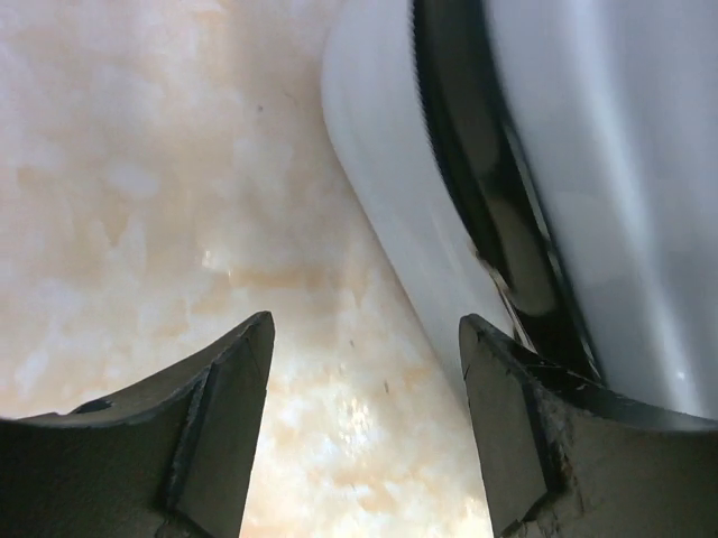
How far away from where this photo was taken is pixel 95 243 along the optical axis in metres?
0.168

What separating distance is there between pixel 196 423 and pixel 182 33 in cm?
15.5

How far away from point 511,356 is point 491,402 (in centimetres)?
1.7

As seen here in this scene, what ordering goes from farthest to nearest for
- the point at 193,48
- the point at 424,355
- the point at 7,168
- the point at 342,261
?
the point at 424,355 > the point at 342,261 > the point at 193,48 > the point at 7,168

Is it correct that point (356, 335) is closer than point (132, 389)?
No

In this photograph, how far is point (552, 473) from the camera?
2.95 inches

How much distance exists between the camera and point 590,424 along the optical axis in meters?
0.062

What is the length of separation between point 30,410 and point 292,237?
4.81 inches

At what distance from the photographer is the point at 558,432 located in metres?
0.073

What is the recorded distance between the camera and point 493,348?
11.1cm

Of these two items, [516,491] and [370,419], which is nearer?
[516,491]

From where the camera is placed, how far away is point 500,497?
0.105m

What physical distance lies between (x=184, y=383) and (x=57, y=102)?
13.1 centimetres

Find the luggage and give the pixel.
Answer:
(627, 136)

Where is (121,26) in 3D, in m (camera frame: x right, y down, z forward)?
(-0.091, -0.091, 0.162)

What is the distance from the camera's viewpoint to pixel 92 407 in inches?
3.02

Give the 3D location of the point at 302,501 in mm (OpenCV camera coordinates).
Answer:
(-32, 118, 221)

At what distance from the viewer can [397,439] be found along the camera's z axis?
242 millimetres
